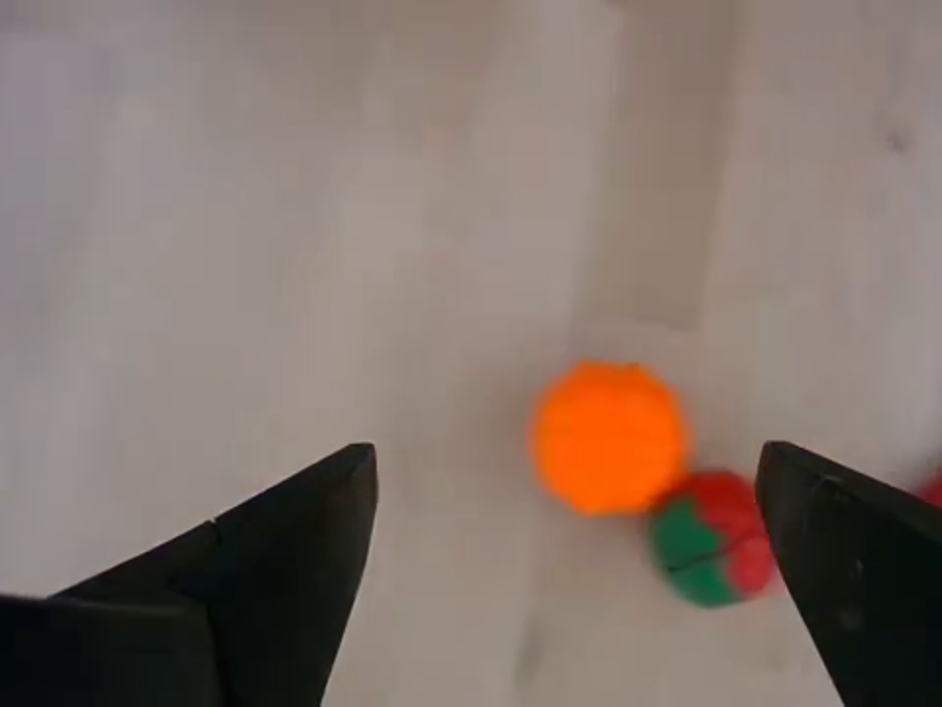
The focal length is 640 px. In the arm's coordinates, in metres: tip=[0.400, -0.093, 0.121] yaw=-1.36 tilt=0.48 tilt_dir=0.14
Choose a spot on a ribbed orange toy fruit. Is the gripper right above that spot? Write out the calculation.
Ribbed orange toy fruit: at (611, 433)
Going straight down, the gripper lands at: (511, 456)
Gap right in the picture ≈ 0.028 m
Gap up in the picture ≈ 0.007 m
Picture right, in the arm's axes = (cos(yaw), sin(yaw)) = (cos(-1.36), sin(-1.36)) = (0.209, -0.978)
Picture up, in the arm's axes = (-sin(yaw), cos(yaw)) = (0.978, 0.209)
Move = gap right * picture right + gap up * picture up = 0.028 * (0.209, -0.978) + 0.007 * (0.978, 0.209) = (0.013, -0.026) m
New position = tip + move = (0.400, -0.093) + (0.013, -0.026) = (0.413, -0.119) m
Distance to move = sqrt(0.013^2 + (-0.026)^2) = 0.029 m
Lined up (within 0.02 m)? 0.029 >= 0.02, so no
